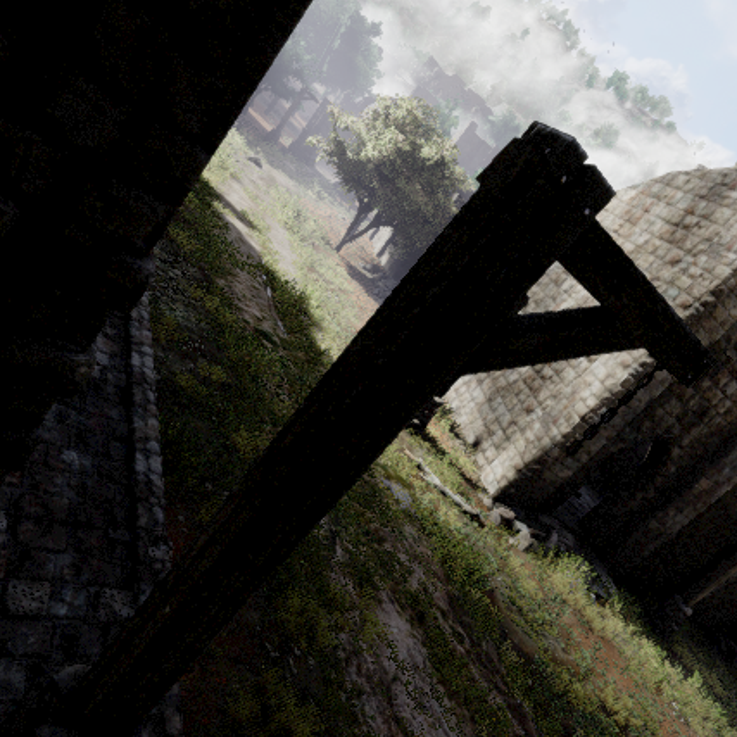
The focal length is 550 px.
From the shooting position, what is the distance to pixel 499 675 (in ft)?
27.6

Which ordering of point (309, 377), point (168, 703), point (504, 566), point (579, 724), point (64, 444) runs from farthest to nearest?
point (309, 377), point (504, 566), point (579, 724), point (64, 444), point (168, 703)

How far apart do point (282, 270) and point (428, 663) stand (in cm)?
1474

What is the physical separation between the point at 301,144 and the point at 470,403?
35.8 meters

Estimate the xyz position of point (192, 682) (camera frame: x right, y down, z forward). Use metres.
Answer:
(-1.78, 3.23, 5.67)

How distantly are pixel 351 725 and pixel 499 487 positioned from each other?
9.59m

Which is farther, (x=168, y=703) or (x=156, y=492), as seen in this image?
(x=156, y=492)

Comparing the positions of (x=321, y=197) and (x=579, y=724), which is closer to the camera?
(x=579, y=724)

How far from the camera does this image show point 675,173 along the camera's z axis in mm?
16298

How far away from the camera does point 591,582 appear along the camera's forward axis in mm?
14475

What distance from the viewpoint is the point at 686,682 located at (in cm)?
1272

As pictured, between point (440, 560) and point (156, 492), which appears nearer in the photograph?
point (156, 492)

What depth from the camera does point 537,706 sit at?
27.4 feet

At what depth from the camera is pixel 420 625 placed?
8.45 metres

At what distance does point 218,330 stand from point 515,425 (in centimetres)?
888

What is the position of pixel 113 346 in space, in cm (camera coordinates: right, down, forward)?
(-340, -26, 810)

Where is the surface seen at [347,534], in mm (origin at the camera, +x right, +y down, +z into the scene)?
(-320, 2814, 9224)

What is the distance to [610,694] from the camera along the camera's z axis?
9761 millimetres

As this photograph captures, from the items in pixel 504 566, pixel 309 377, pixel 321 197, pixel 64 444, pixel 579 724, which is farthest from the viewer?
pixel 321 197

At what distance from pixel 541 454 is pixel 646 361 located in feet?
11.8

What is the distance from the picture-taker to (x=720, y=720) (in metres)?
12.9

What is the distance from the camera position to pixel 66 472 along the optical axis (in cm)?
590

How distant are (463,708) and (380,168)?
76.0 feet
